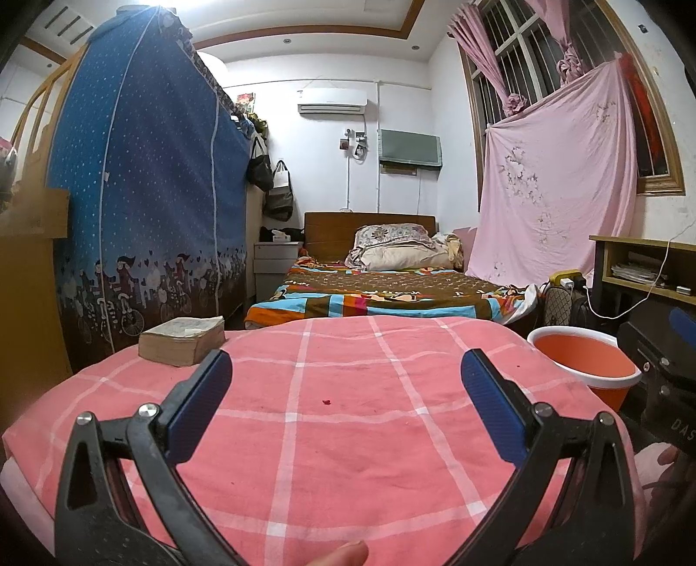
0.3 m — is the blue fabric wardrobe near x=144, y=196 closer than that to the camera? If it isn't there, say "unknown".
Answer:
No.
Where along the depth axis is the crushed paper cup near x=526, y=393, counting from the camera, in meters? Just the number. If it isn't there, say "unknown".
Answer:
unknown
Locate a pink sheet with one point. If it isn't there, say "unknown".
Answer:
x=553, y=196
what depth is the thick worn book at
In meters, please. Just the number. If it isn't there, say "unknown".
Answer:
0.269
